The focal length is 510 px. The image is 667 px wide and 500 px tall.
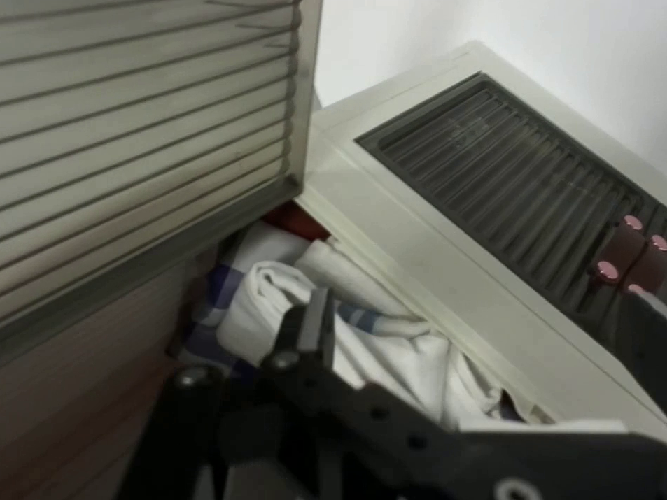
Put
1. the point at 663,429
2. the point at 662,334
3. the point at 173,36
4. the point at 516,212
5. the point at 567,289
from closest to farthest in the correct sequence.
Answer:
the point at 662,334, the point at 173,36, the point at 663,429, the point at 567,289, the point at 516,212

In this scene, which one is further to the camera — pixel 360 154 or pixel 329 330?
pixel 360 154

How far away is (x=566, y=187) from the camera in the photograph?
1.287 ft

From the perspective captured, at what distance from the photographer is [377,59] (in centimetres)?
60.3

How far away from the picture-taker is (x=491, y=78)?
460 mm

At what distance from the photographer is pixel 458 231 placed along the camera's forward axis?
317 mm

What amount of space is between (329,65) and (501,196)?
0.38 meters

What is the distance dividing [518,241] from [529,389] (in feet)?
0.35

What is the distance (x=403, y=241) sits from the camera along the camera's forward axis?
0.30 metres

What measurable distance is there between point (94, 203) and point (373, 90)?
0.23 metres

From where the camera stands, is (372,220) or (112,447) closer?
(372,220)

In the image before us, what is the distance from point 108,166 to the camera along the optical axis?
209 mm

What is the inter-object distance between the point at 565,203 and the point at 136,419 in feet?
1.36

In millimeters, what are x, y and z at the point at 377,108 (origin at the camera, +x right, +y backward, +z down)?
(32, -370, -102)

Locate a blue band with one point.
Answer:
[363, 319]

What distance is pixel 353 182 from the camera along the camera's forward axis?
319mm

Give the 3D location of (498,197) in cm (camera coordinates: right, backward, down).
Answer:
(11.7, -35.6, -3.7)

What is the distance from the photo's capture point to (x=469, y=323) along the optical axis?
0.896 ft
